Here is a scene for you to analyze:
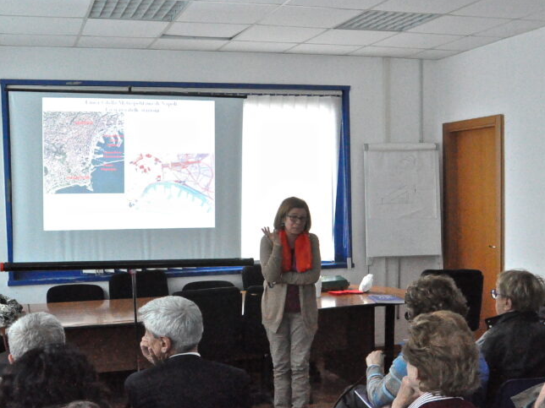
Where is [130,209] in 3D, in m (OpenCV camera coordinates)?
(-1.31, 0.05, 6.21)

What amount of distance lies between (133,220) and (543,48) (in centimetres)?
381

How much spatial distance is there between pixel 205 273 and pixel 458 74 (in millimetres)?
3126

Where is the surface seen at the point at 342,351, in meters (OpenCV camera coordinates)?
(0.57, 1.22, 5.54)

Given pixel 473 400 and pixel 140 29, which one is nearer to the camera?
pixel 473 400

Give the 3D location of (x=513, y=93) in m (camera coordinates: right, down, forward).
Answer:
(2.08, -0.96, 6.00)

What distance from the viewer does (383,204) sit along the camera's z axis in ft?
22.4

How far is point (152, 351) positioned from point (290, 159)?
14.4ft

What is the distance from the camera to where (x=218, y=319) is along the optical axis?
4284mm

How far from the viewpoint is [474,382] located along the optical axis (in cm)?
199

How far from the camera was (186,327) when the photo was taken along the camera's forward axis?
243cm

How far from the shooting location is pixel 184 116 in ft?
20.8

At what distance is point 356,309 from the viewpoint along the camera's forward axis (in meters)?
5.36

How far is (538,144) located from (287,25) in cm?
230

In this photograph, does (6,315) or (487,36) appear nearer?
(6,315)

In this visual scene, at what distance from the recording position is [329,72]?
6.79 meters

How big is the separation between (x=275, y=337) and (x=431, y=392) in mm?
2285

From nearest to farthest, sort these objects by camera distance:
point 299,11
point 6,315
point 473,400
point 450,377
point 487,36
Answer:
point 450,377 → point 473,400 → point 6,315 → point 299,11 → point 487,36

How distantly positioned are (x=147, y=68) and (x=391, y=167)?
2.57 m

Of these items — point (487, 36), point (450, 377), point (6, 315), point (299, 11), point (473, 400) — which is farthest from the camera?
point (487, 36)

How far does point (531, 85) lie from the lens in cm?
579

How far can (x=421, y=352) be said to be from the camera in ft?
6.63

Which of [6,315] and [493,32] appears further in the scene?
[493,32]
